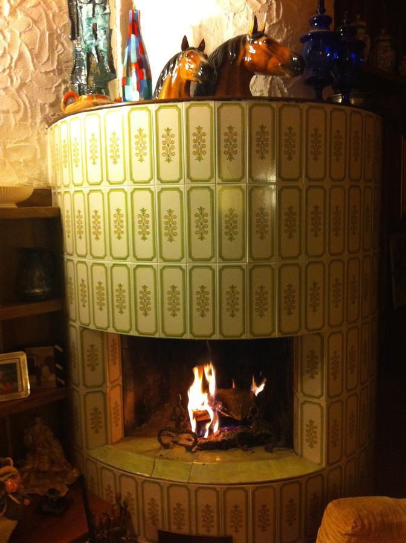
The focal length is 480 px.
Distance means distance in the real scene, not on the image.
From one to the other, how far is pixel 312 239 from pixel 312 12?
3.47ft

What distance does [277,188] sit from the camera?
5.29 ft

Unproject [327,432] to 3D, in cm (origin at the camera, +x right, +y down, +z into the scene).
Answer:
(47, 61, 182)

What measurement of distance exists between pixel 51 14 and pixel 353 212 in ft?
4.81

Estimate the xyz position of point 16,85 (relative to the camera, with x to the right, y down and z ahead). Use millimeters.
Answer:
(-757, -754, 1946)

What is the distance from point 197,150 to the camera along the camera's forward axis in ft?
5.20

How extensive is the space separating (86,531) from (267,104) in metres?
1.60

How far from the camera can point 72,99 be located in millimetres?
1982

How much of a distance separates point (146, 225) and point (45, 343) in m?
0.75

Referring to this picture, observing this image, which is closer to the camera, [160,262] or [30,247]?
[160,262]

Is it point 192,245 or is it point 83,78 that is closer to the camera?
point 192,245

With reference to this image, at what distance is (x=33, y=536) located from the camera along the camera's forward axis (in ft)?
5.50

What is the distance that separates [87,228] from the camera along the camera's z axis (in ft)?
5.87

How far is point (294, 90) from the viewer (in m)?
2.04

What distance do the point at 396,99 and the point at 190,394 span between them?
2.20 meters

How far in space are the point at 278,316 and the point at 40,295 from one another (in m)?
0.95

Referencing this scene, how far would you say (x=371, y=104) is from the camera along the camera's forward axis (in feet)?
7.51

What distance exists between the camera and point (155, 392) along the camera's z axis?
2.18 meters

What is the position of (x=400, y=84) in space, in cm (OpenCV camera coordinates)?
(114, -108, 277)

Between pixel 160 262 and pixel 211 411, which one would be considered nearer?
pixel 160 262

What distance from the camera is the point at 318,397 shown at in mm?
1824
